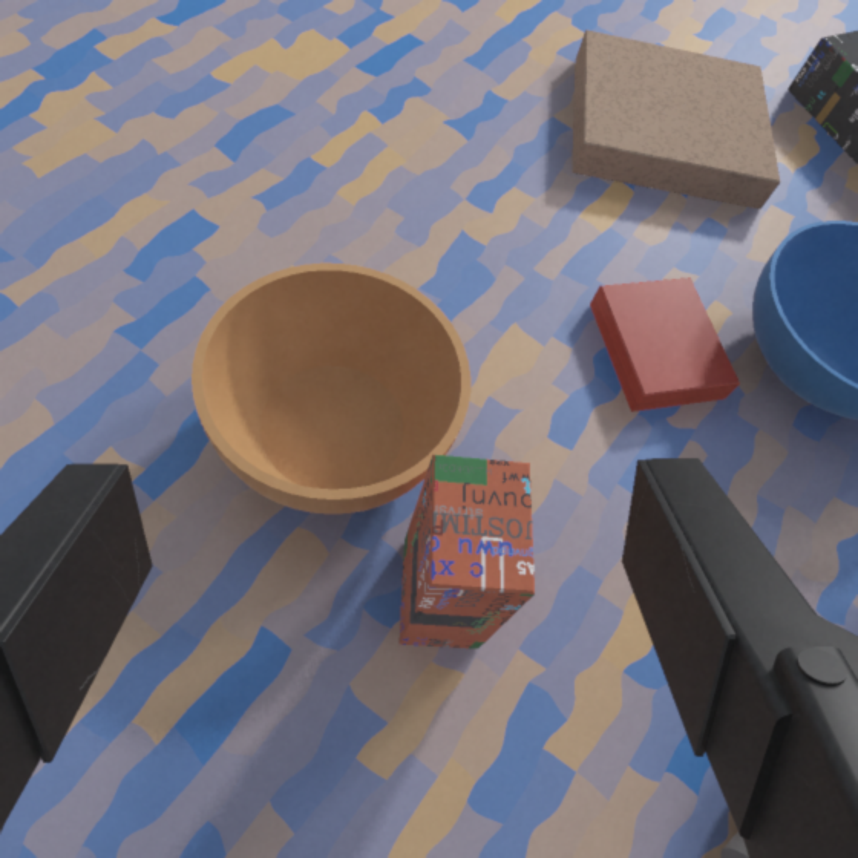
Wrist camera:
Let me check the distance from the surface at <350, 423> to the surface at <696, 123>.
26.6 cm.
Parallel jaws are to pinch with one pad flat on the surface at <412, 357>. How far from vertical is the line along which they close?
64 deg.
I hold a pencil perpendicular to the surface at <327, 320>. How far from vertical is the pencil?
65 deg.
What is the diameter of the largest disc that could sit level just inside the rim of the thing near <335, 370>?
9.3 cm.
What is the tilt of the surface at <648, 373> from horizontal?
0 deg.
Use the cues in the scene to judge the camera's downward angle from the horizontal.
61 deg.
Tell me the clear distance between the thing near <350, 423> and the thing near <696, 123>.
15.9 cm.
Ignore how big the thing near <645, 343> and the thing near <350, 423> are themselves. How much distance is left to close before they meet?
8.8 cm.
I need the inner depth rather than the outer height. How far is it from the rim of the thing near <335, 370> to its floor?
4.4 cm.
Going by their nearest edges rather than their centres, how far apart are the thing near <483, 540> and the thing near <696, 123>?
22.6 cm.
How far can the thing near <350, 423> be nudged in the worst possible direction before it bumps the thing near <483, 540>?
0.6 cm.
